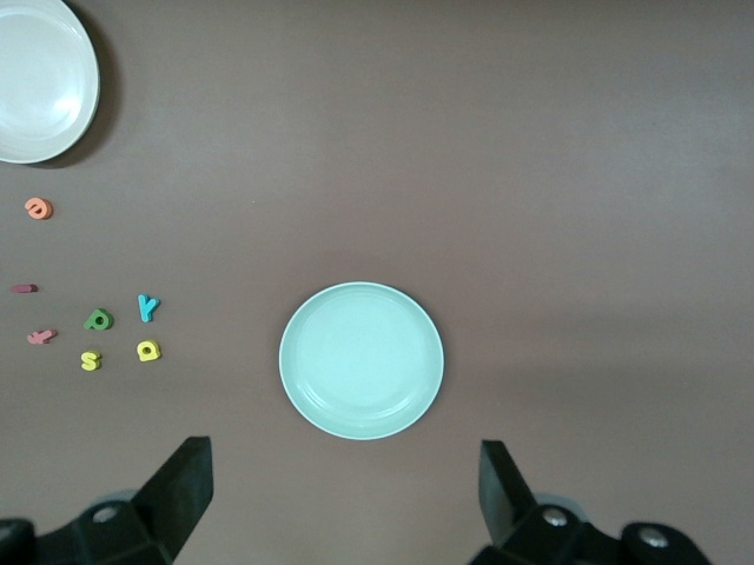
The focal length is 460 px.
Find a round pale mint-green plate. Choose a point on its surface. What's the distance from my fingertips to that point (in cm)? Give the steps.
Where the fingertips would meet: at (349, 450), depth ≈ 16.4 cm
Round pale mint-green plate: at (362, 361), depth ≈ 56.7 cm
Forward = object depth - fingertip depth = 56.7 - 16.4 = 40.3 cm
Right of the fingertips ≈ -1.1 cm
Down from the fingertips ≈ 3.7 cm
Distance = √(forward² + right² + down²) = √(40.3² + (-1.1)² + 3.7²) = 40.5 cm
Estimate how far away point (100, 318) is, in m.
0.579
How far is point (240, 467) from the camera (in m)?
0.603
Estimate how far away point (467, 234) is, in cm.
54.0
